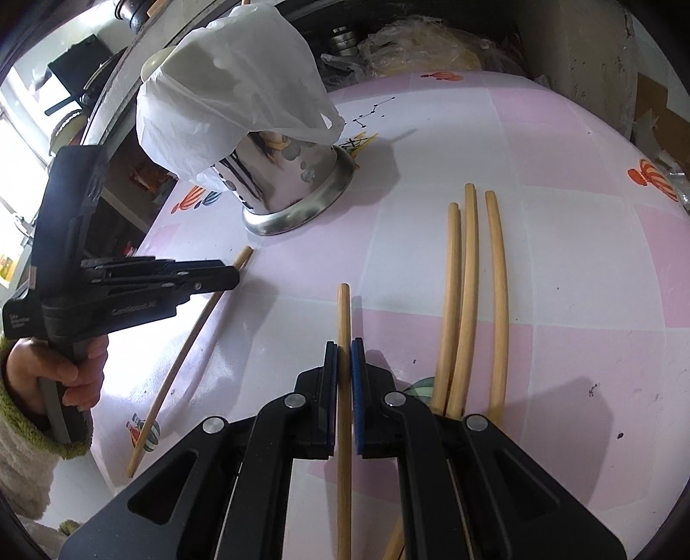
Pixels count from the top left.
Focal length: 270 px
closer to viewer the surface at <349, 275> vs the surface at <409, 113> ... surface at <349, 275>
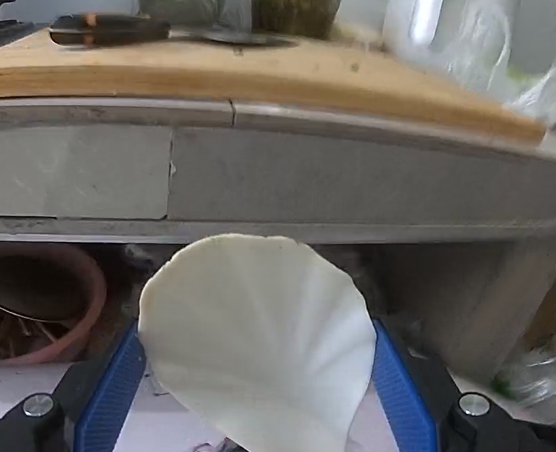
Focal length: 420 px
closer to viewer the surface at <96, 262> vs the surface at <397, 380> ... surface at <397, 380>
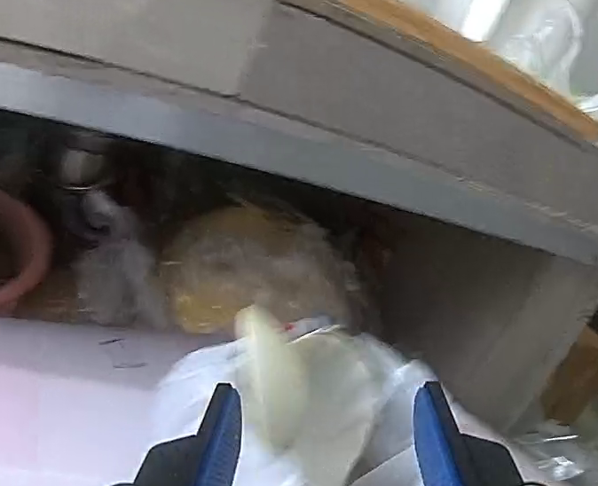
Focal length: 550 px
closer to viewer the surface at <5, 69> vs the surface at <570, 462> ... surface at <5, 69>
